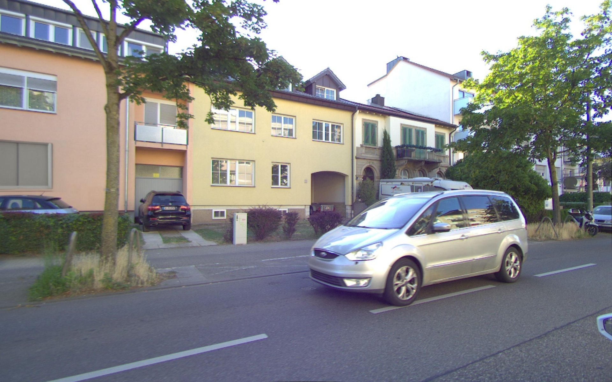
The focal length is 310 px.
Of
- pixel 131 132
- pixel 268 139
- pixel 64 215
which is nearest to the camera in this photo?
pixel 64 215

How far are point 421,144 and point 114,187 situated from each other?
21963mm

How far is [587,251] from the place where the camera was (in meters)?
9.45

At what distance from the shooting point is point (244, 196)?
1847 centimetres

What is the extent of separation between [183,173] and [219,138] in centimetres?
272

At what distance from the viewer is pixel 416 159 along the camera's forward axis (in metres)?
24.4

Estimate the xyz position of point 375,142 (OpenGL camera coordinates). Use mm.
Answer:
(5078, 3729, -23815)

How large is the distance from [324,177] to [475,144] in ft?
43.4

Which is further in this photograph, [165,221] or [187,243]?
[165,221]

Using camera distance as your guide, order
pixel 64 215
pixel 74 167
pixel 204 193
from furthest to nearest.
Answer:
pixel 204 193, pixel 74 167, pixel 64 215

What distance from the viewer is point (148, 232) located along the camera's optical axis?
1202 cm

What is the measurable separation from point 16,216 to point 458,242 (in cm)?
1028

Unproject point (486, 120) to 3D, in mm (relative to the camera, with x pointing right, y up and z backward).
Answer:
(7920, 3111, -13973)

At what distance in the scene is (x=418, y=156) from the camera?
77.7ft

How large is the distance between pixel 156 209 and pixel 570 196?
37.2 m

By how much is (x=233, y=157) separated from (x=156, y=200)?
21.1 ft

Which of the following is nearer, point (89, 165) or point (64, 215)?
point (64, 215)

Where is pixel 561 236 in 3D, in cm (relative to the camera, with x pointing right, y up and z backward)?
(1126, -183, -1396)

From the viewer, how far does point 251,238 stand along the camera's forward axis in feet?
37.2

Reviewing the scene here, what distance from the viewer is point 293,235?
12201mm

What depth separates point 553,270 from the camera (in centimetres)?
675

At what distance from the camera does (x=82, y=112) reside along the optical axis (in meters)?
14.6

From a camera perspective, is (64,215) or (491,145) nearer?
(64,215)
